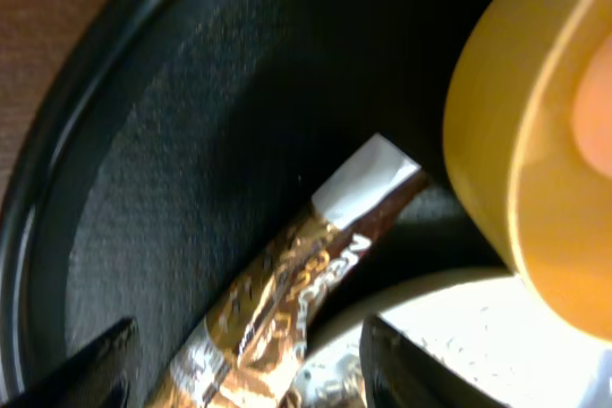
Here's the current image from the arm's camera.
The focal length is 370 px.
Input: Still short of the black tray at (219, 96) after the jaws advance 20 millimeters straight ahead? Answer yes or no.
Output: Yes.
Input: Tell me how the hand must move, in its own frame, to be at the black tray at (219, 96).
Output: Left by 9 millimeters, then up by 53 millimeters, then forward by 41 millimeters.
